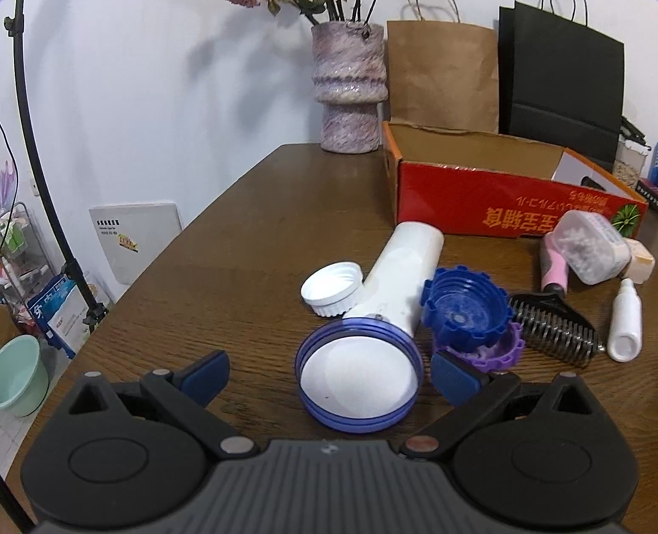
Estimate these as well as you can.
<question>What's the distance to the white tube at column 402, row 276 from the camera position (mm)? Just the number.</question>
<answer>216</answer>
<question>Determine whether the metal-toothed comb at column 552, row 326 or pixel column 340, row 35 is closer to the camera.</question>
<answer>metal-toothed comb at column 552, row 326</answer>
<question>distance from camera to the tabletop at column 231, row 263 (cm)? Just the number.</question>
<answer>27.1</answer>
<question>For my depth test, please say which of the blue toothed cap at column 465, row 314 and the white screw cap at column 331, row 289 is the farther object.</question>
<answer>white screw cap</answer>
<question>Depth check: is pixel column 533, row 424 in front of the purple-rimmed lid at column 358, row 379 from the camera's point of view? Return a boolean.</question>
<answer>True</answer>
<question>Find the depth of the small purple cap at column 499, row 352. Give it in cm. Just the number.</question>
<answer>15.3</answer>
